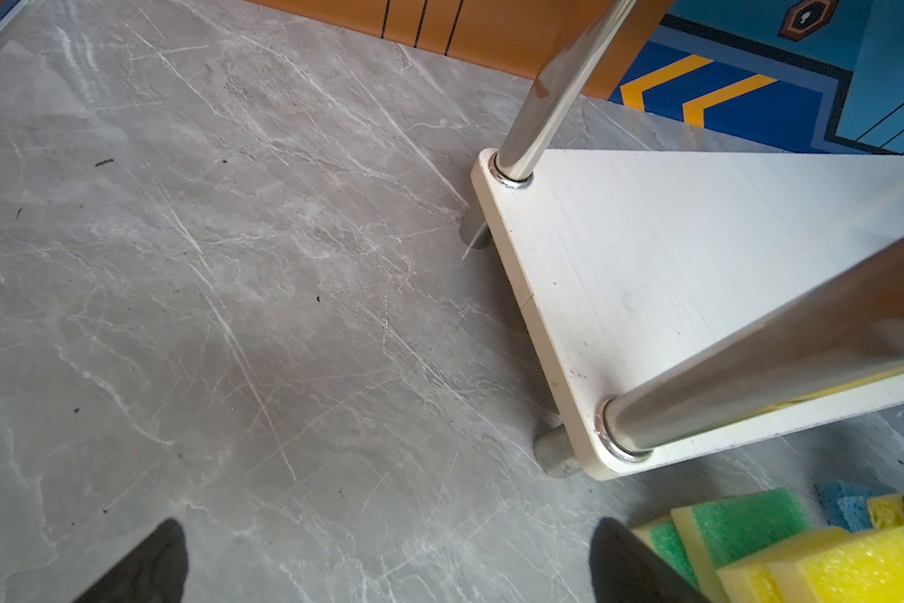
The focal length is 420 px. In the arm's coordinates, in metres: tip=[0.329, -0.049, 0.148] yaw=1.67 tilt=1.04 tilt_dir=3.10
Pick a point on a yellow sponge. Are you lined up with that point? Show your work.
Yellow sponge: pixel (876, 598)
Spot straight below the gripper: (326, 570)
Offset right in the image ≈ 0.214 m
Offset up in the image ≈ -0.013 m
Image right, in the arm's axes = (cos(yaw), sin(yaw)) = (cos(1.67), sin(1.67)) = (-0.099, 0.995)
Image up, in the arm's axes = (-sin(yaw), cos(yaw)) = (-0.995, -0.099)
Move = offset right * image right + offset up * image up = 0.214 * (-0.099, 0.995) + (-0.013) * (-0.995, -0.099) = (-0.008, 0.214) m
Goal = tip + move = (0.329, -0.049) + (-0.008, 0.214) = (0.321, 0.165) m
Distance to move = sqrt((-0.008)^2 + 0.214^2) = 0.214 m
Lined up (within 0.02 m)? 0.214 >= 0.02, so no
